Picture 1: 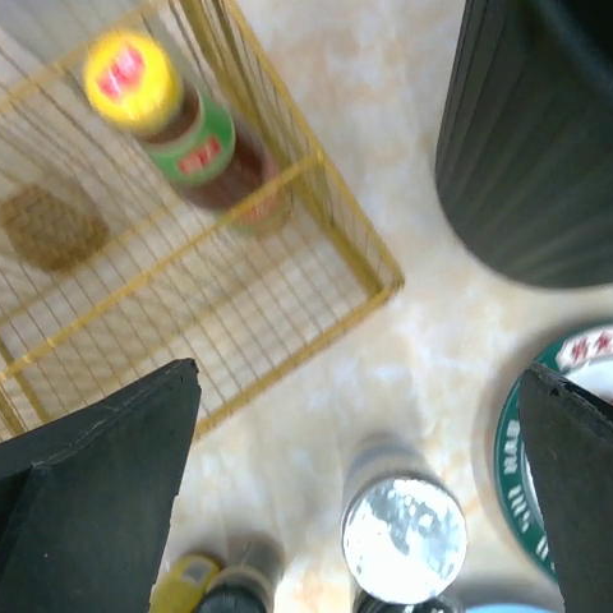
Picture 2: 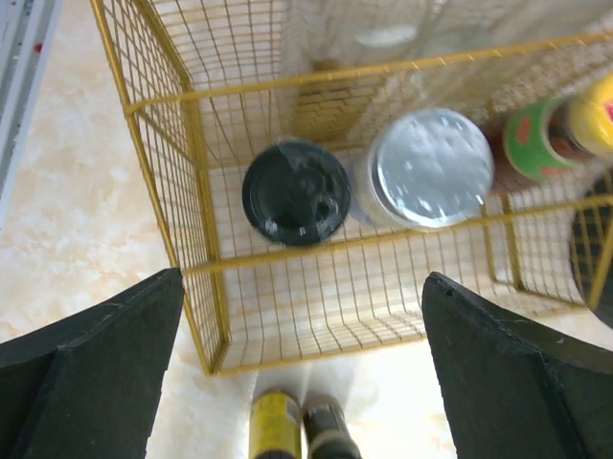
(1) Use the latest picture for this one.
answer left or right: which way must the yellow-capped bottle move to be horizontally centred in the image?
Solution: left
